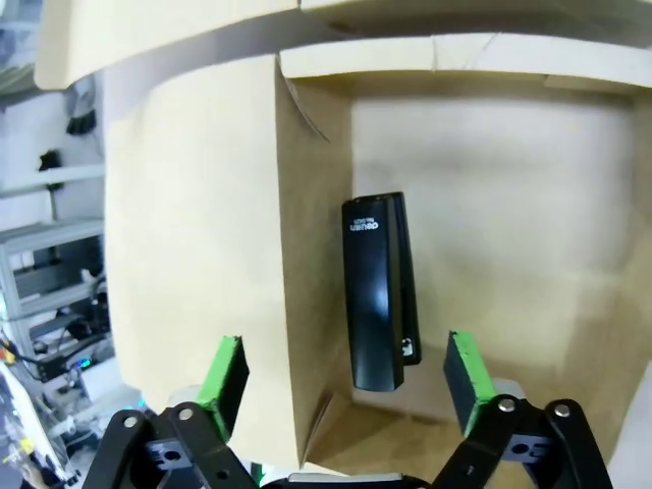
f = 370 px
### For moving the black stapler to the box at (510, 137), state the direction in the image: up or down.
Up.

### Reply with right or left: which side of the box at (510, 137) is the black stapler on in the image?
Left.

